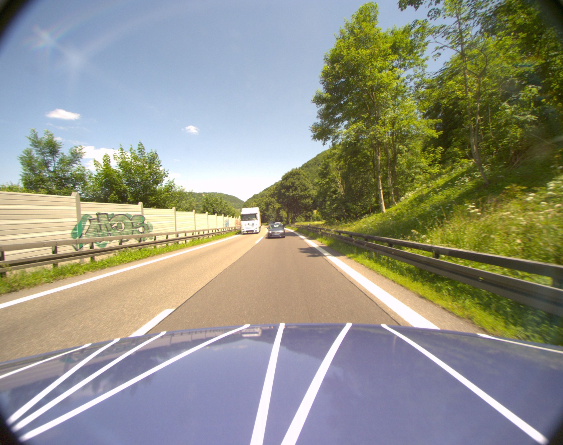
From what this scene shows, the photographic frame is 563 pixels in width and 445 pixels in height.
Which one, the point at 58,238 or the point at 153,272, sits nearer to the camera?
the point at 153,272

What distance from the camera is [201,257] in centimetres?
1018

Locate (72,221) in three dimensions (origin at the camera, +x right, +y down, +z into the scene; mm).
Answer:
(-8994, -136, 8467)

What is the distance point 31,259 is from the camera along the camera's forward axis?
279 inches

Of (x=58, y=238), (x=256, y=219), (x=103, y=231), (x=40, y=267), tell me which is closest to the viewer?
(x=40, y=267)

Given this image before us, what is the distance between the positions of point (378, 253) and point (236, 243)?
1271 cm

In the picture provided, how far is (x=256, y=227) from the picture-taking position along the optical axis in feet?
95.0

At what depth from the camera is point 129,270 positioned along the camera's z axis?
25.3 feet

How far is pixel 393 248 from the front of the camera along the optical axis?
6.34 m

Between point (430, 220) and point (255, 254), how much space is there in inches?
322

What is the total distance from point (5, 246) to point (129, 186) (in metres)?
10.2

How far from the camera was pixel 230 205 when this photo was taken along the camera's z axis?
3967cm

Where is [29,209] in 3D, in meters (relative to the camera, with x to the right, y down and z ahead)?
(-9.02, -0.55, 7.04)

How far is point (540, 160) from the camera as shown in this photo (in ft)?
25.2

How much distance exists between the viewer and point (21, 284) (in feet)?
17.6

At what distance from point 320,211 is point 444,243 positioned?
122 feet

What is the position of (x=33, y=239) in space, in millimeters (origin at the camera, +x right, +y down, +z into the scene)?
(-9028, 537, 7175)

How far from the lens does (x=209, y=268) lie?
7.60m

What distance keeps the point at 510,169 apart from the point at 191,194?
29.1 meters

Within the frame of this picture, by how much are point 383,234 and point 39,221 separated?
1373cm

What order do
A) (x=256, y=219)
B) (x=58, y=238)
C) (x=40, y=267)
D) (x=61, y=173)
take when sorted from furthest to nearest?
(x=256, y=219) > (x=61, y=173) > (x=58, y=238) > (x=40, y=267)

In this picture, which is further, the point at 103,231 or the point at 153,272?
the point at 103,231

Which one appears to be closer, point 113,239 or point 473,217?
point 473,217
